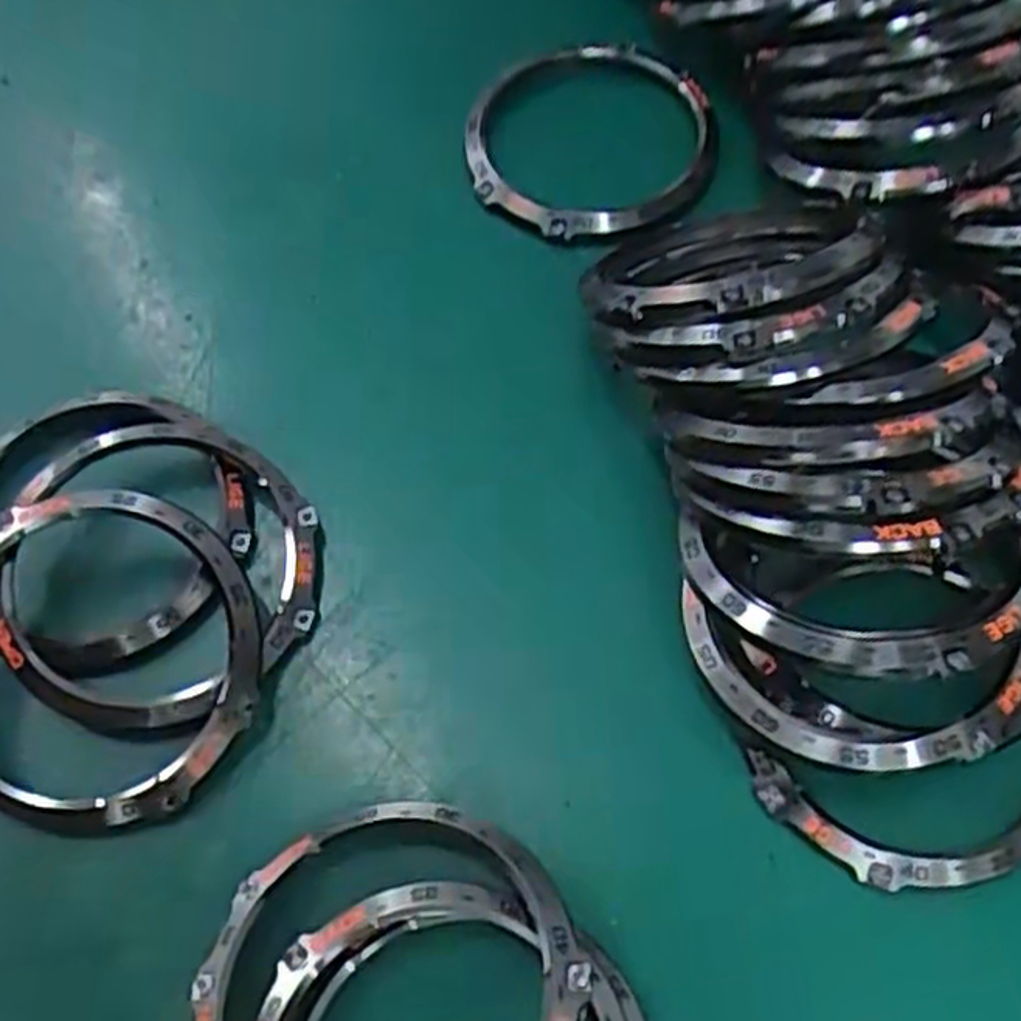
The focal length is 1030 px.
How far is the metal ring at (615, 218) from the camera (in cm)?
19.1
